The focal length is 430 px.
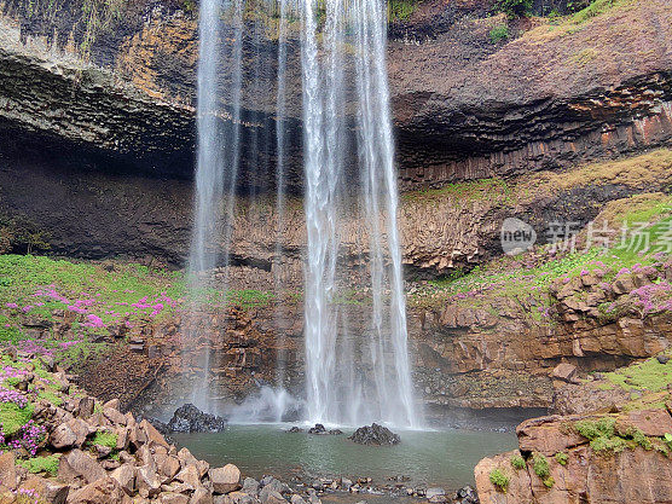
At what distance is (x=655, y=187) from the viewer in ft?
53.5

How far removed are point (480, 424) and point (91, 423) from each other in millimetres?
12174

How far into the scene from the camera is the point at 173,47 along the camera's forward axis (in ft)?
51.6

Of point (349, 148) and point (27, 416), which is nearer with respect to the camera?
point (27, 416)

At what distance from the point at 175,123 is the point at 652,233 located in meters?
16.5

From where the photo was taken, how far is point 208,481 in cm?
620

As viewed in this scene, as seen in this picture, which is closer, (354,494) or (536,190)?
(354,494)

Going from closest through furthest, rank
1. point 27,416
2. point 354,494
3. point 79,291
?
point 27,416, point 354,494, point 79,291

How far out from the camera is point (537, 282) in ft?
51.5

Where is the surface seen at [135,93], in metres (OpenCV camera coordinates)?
(-7.26, -5.74, 14.63)

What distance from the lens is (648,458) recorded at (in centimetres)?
556

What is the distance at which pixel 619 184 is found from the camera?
56.2 ft

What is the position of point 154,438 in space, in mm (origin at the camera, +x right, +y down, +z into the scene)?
(-2924, 2961, 6697)

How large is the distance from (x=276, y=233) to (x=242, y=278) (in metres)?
2.70

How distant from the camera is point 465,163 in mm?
20597

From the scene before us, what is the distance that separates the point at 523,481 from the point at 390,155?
609 inches

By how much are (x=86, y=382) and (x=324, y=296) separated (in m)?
9.33

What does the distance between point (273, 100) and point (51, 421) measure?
15.6 metres

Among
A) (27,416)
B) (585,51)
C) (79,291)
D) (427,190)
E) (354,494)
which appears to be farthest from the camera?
(427,190)

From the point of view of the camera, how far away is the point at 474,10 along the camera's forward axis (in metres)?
19.6

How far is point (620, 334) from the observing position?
40.6 feet

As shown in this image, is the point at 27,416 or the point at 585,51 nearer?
the point at 27,416

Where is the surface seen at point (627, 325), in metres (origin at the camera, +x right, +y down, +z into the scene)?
(7.42, 1.87, 12.24)
